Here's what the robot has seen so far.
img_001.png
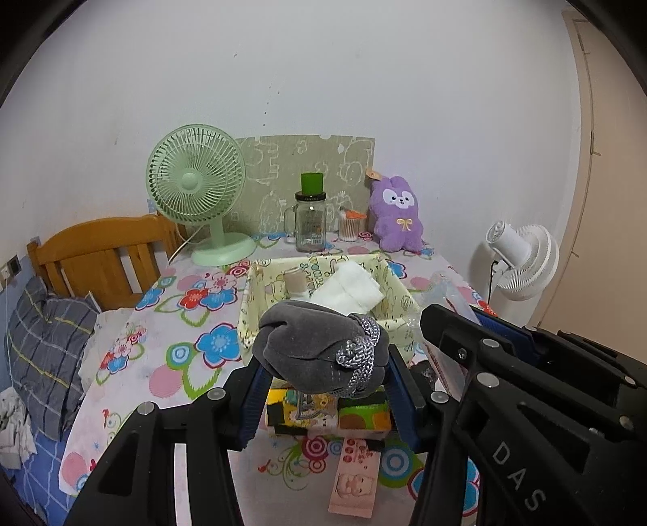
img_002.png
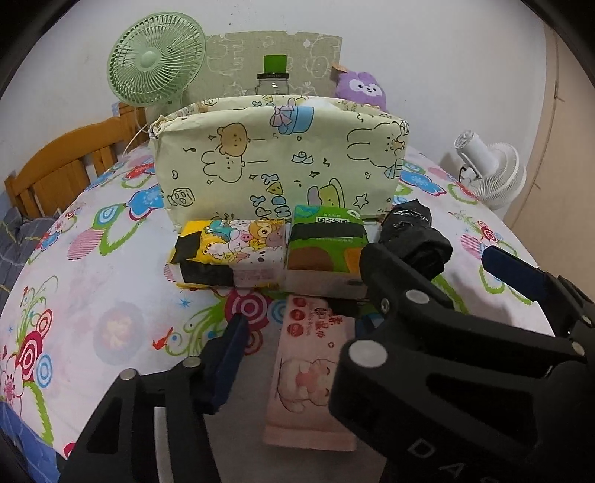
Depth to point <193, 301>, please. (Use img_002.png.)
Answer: 13.4cm
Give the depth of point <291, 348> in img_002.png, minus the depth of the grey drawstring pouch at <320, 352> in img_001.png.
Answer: 2.7cm
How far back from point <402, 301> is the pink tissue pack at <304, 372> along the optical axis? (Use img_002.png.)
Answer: 4.5cm
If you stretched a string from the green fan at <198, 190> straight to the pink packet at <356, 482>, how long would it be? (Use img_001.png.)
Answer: 50.4cm
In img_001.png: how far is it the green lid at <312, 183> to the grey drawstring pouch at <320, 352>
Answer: 50.5cm
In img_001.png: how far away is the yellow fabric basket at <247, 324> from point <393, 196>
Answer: 51.7cm
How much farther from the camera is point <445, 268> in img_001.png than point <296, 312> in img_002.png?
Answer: 41.7cm
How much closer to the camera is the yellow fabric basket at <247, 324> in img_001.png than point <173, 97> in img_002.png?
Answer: 7.9cm
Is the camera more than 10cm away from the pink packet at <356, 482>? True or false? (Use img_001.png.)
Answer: True
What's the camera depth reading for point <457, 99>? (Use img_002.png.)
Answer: 50.9cm
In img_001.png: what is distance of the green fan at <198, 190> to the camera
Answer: 40.5cm
